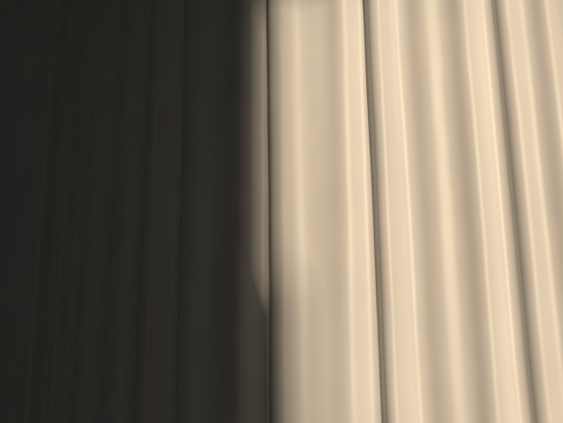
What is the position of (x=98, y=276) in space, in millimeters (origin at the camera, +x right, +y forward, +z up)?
(-1073, 4394, -377)

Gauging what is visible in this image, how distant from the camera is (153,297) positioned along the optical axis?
4143 mm

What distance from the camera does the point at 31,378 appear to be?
4.25m

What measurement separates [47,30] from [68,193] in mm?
1297

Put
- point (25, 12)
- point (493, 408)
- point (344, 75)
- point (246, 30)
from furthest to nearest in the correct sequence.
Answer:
1. point (25, 12)
2. point (246, 30)
3. point (344, 75)
4. point (493, 408)

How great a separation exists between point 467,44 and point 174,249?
1891mm

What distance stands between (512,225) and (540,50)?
34.6 inches

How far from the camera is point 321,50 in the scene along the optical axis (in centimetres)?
436

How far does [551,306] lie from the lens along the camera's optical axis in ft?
11.0

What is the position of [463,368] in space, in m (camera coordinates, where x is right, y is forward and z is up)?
(0.84, 3.41, -0.72)

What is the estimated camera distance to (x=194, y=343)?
12.9ft

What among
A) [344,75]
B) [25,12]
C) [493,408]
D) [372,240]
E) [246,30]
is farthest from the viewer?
[25,12]

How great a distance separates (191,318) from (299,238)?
719mm

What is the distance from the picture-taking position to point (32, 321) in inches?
172

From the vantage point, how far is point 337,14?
4.37 meters

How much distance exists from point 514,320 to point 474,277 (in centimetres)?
27

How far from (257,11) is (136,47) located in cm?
80

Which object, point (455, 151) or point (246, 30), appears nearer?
point (455, 151)

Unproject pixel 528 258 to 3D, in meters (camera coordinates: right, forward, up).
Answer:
(1.12, 3.45, -0.21)

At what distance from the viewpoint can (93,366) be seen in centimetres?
419

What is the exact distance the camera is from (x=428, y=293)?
3624mm

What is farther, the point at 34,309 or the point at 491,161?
the point at 34,309

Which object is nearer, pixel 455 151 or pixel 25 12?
pixel 455 151
